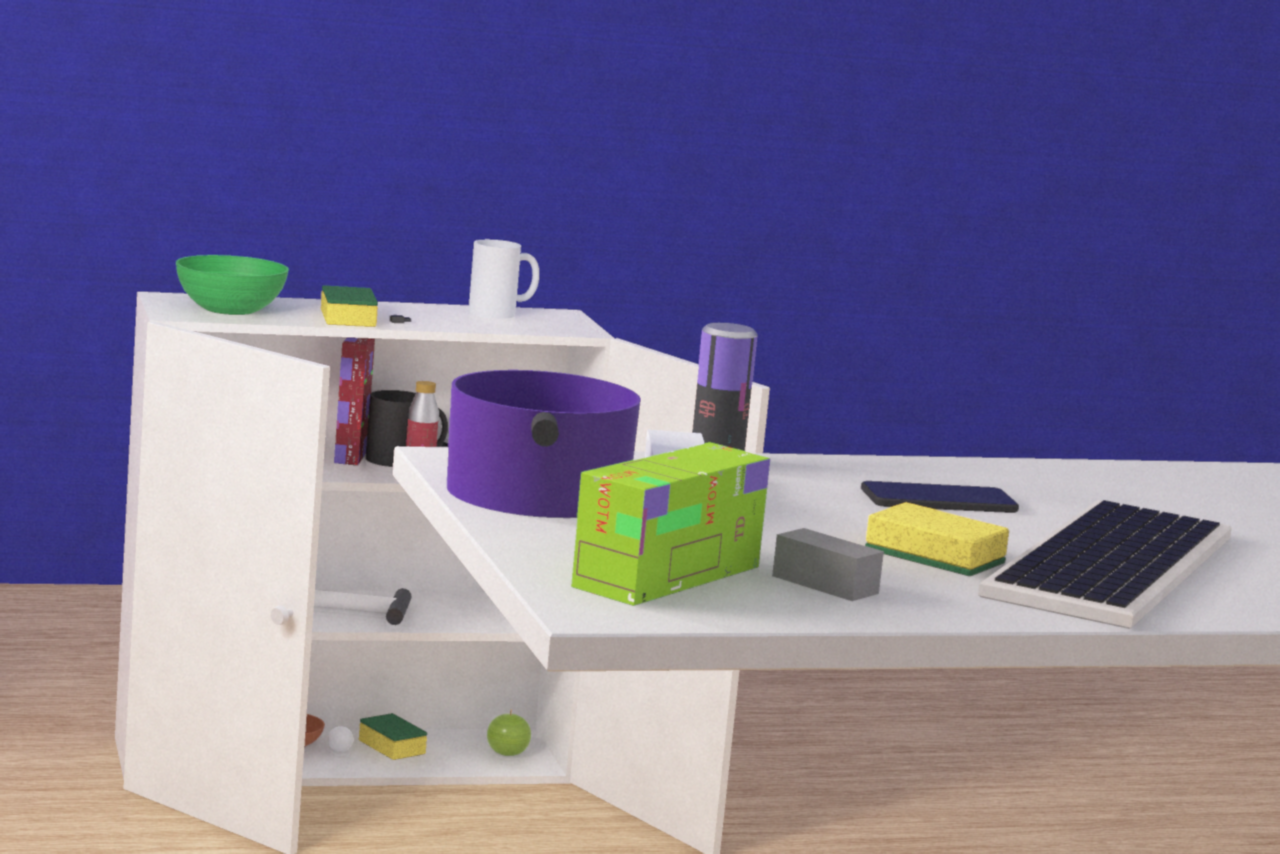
Is the can located at column 725, row 384 in excess of 1m from the lens? Answer yes or no. Answer: Yes.
Can you measure the keyboard located at column 1107, row 563 to the pot located at column 508, row 451? In meters, please. Answer: 0.52m.
what's the real distance the sponge located at column 937, row 539 to point column 1056, row 573
In meters, please. Answer: 0.11m.
Estimate the camera's range to the keyboard located at column 1107, row 563. In meters, please. Answer: 2.24m.
What's the spatial distance between point column 1077, row 455 and the can located at column 725, row 384? In meters, please. Answer: 2.95m.
